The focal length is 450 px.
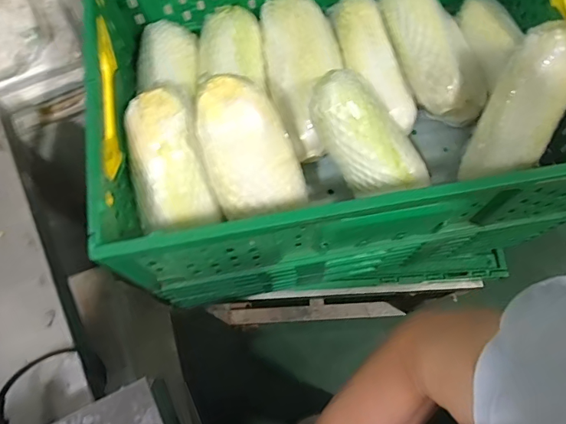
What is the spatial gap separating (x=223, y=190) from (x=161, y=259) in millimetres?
107

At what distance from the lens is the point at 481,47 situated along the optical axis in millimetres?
621

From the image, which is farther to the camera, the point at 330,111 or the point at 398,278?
the point at 398,278

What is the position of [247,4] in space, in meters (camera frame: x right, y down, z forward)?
(-0.051, -0.301, 0.649)

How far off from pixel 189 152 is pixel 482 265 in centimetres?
54.2

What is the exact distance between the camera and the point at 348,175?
561mm

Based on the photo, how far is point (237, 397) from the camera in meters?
1.203

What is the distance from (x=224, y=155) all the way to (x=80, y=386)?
31.2 cm

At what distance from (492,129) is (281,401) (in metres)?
0.977

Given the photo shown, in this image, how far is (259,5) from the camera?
65.9 centimetres

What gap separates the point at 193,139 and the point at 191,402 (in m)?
0.743

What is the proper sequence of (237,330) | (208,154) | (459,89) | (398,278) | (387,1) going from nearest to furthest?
(208,154) → (459,89) → (387,1) → (398,278) → (237,330)

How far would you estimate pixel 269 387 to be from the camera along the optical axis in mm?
1240

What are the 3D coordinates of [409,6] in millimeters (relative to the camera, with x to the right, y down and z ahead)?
(176, -284, 605)

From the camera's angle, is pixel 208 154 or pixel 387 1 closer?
pixel 208 154

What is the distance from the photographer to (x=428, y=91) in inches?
23.10

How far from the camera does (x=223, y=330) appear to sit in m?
1.228

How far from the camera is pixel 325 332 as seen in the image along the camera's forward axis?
50.33 inches

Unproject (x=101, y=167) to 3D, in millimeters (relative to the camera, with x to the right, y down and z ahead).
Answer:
(-181, -45, 460)

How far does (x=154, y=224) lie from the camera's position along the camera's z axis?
1.742 ft

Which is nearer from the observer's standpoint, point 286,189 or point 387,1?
point 286,189

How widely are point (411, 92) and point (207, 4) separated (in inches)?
12.81

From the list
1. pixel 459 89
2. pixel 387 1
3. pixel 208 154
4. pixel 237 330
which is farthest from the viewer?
pixel 237 330
